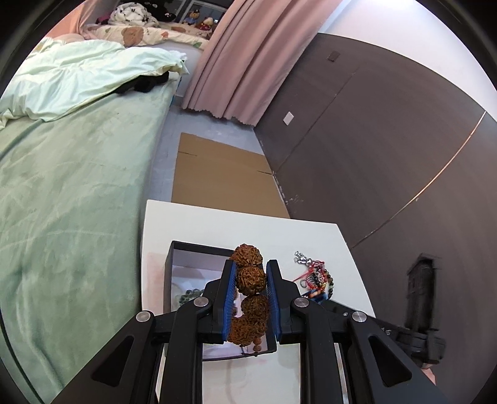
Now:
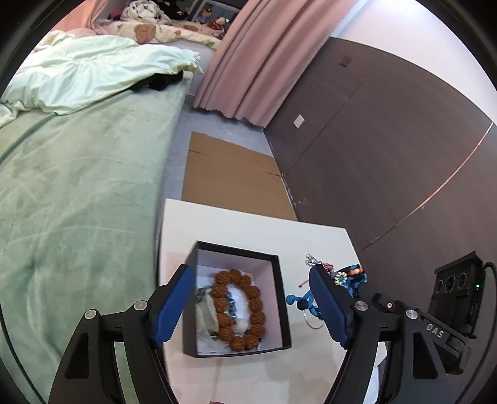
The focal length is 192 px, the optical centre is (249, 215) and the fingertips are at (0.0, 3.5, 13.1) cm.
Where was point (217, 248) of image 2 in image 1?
[195, 247]
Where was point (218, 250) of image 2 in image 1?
[195, 250]
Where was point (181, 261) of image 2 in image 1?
[162, 263]
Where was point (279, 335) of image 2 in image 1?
[263, 338]
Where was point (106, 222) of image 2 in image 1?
[88, 225]
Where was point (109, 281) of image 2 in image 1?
[91, 285]
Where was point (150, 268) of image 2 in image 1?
[131, 271]
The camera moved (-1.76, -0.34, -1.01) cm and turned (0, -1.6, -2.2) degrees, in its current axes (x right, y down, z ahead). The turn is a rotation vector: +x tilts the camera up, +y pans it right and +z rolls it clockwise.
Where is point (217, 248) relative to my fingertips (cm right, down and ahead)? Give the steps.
Match in image 1: (195, 247)
Lens distortion: too large to triangulate
Depth ≈ 20.5 cm
Right of the camera = (x - centre x) × depth / focal length = (217 - 249) × 20.5 / 192 = -3.4 cm
Down from the camera = (y - centre y) × depth / focal length = (248 - 215) × 20.5 / 192 = 3.5 cm
Offset = (right, down, depth) - fingertips = (-3.4, 3.5, 20.5) - (0.0, 3.5, 13.1) = (-3.4, 0.0, 7.4) cm
Would closing now pinch that exact spot? no
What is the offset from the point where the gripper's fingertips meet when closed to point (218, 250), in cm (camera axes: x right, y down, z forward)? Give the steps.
Match in image 1: (195, 250)
Lens distortion: small
Corrected for the turn = (195, 250) rotated by (0, 1.6, 2.2) degrees = (199, 248)
Shift in x = 199 - 218 = -19 px
Pixels from centre = 199 - 249 = -50 px
Depth = (focal length × move right - pixels from centre × move ahead) / shift = (192 × (-1.76) - (-50) × (-1.01)) / (-19) = (-337.92 - 50.5) / (-19) = -388.42 / (-19) = 20.4 cm
Right of the camera = (x - centre x) × depth / focal length = (218 - 249) × 20.4 / 192 = -3.3 cm
Down from the camera = (y - centre y) × depth / focal length = (250 - 215) × 20.4 / 192 = 3.7 cm
Offset = (right, down, depth) - fingertips = (-3.3, 3.7, 20.4) - (0.0, 3.5, 13.1) = (-3.3, 0.2, 7.3) cm
Would closing now pinch that exact spot? no
